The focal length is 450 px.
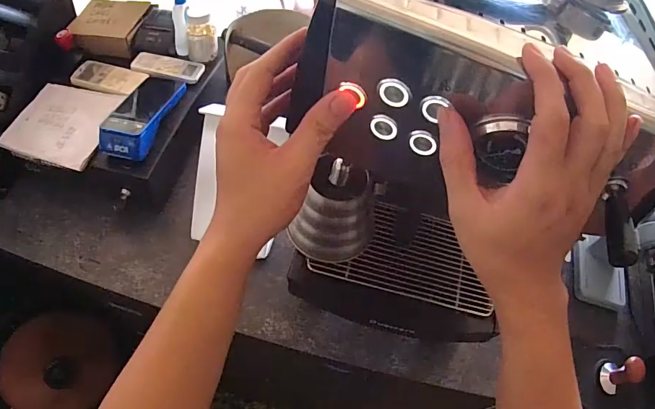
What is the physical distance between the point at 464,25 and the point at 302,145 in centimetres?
12.7

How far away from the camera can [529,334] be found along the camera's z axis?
0.256m

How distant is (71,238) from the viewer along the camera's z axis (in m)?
0.665

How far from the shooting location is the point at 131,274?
0.646 meters

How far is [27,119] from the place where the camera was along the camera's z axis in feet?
2.147

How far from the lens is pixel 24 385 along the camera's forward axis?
2.175ft

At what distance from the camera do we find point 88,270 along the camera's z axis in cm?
64.3

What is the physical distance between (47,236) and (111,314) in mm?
187

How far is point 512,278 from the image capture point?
250 mm

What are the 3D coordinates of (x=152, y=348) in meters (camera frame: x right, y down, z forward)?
(-0.129, 0.103, 0.295)

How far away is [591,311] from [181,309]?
2.354 feet

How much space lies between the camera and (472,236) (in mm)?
259

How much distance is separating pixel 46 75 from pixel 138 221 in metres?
0.357

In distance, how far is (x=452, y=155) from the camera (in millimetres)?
259

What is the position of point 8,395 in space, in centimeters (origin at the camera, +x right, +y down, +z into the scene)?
(-63.4, 35.1, 64.5)

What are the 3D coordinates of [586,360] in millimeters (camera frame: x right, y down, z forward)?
(454, 259, 643)

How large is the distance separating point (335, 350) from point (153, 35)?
642 millimetres
